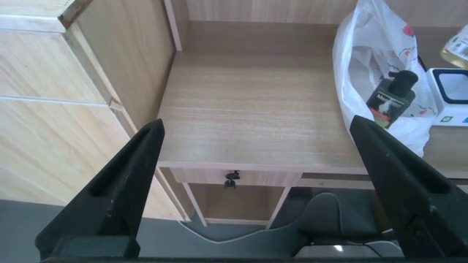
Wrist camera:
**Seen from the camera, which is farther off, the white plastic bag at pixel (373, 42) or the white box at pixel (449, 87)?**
white plastic bag

